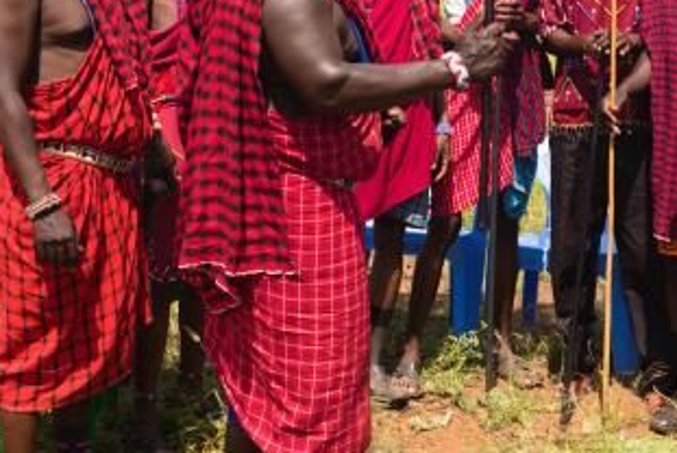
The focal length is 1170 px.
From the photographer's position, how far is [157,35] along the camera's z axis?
3.94 m

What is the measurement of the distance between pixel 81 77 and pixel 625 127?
2142 millimetres

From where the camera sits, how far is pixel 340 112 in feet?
8.65

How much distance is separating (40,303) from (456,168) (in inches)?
71.7

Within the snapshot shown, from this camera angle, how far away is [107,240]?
3396 millimetres

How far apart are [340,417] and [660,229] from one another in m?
1.92

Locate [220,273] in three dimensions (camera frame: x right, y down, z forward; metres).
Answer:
(-0.27, 0.10, 2.77)

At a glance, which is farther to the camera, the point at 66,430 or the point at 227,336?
the point at 66,430

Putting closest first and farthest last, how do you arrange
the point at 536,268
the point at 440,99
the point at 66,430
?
1. the point at 66,430
2. the point at 440,99
3. the point at 536,268

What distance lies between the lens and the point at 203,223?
2739 mm

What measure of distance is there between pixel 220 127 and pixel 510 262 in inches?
92.7

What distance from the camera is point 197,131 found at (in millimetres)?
2723

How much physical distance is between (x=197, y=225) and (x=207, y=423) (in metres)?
1.70

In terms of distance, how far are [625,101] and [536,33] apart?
1.42 ft

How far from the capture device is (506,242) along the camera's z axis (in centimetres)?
484

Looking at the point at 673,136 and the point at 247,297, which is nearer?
the point at 247,297

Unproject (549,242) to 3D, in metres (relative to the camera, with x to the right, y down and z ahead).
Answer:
(0.90, 0.07, 4.95)

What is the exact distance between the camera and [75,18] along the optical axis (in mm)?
3247

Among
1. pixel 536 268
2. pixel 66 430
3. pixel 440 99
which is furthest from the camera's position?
pixel 536 268

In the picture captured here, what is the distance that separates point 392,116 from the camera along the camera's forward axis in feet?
11.0

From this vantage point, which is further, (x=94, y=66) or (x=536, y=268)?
(x=536, y=268)

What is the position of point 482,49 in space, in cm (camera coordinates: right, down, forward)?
(35, -43, 282)

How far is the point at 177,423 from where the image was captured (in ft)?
14.2
